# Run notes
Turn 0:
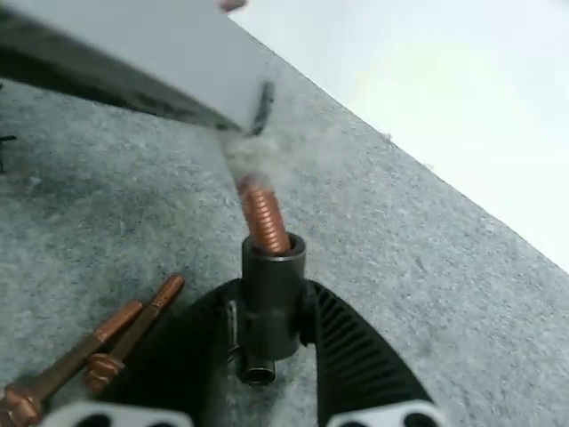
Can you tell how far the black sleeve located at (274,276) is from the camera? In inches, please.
~4.4 inches
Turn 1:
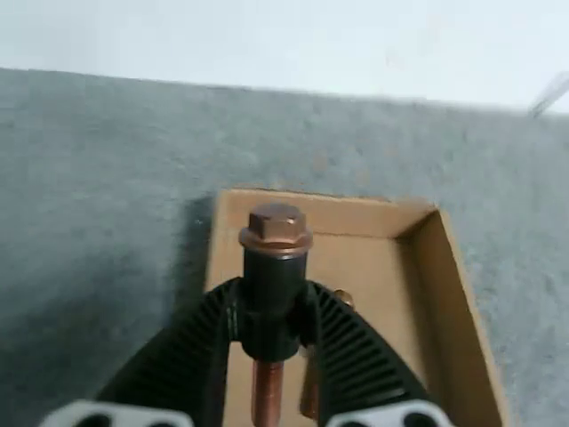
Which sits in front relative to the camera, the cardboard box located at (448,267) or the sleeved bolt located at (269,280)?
the sleeved bolt
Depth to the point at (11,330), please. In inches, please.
~9.0 inches
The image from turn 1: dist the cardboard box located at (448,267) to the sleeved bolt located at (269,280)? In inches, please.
~7.5 inches
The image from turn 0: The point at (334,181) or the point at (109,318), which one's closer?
the point at (109,318)
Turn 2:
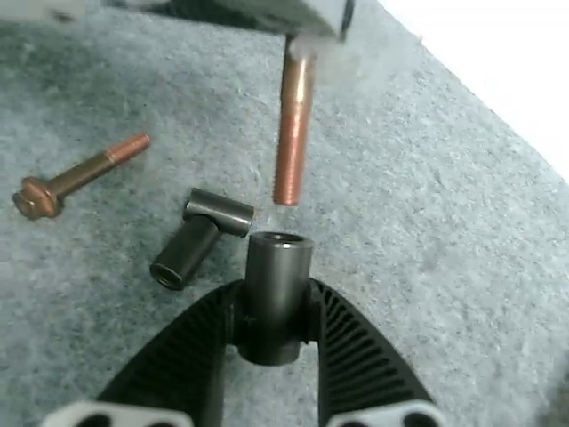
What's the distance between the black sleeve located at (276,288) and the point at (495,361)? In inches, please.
~7.3 inches
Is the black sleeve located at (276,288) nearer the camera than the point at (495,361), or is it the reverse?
the black sleeve located at (276,288)
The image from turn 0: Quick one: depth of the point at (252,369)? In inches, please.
~4.8 inches
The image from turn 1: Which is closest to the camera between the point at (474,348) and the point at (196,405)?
the point at (196,405)
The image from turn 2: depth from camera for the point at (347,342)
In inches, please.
~3.8 inches
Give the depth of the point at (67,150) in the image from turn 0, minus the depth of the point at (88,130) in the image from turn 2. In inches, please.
2.7 inches
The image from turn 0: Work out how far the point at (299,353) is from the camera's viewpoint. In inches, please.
~9.0 inches
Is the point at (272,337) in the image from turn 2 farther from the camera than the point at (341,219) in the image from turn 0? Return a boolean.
false
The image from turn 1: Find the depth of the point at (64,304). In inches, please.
~9.5 inches
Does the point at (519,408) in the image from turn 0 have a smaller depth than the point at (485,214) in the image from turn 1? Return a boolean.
true
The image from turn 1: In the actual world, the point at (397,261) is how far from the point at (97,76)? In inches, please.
~12.4 inches
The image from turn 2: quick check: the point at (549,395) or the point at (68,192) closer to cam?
the point at (68,192)
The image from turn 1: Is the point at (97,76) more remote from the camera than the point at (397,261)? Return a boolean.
true
